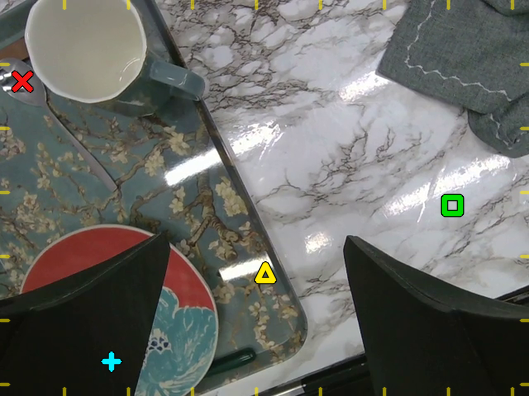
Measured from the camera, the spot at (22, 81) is 0.32 m away.
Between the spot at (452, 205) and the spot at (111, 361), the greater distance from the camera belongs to the spot at (452, 205).
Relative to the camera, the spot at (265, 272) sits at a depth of 0.35 m.
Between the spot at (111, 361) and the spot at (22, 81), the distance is 0.34 m.
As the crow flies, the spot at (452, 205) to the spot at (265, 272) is 0.21 m.
